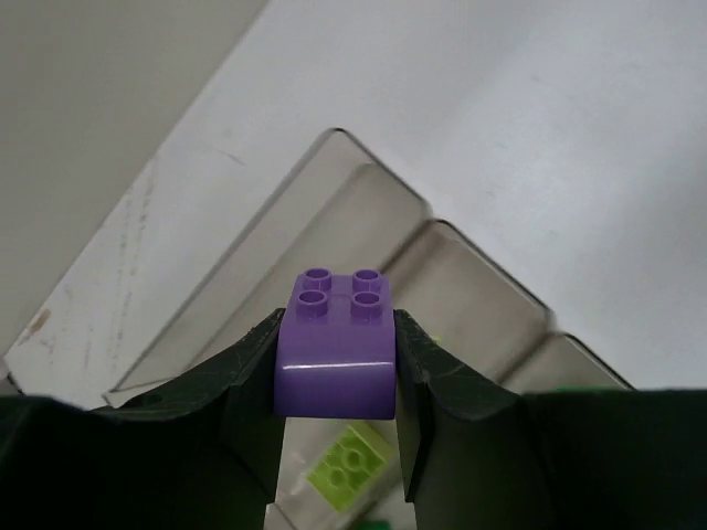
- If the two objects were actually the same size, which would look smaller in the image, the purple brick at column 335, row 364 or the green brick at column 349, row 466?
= the green brick
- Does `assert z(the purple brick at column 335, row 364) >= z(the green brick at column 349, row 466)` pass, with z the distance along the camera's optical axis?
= no
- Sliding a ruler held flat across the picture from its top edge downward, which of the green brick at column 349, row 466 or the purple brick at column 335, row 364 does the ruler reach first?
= the purple brick
